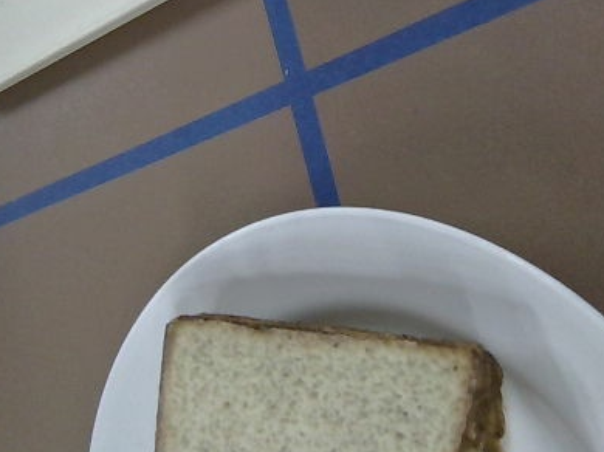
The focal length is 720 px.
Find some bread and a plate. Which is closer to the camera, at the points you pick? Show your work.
Bread: at (319, 423), depth ≈ 21.0 cm
Plate: at (583, 361), depth ≈ 19.0 cm
Comparison: 19.0 < 21.0
Answer: plate
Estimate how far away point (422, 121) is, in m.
0.249
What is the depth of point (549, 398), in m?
0.204
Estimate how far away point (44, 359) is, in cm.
34.0
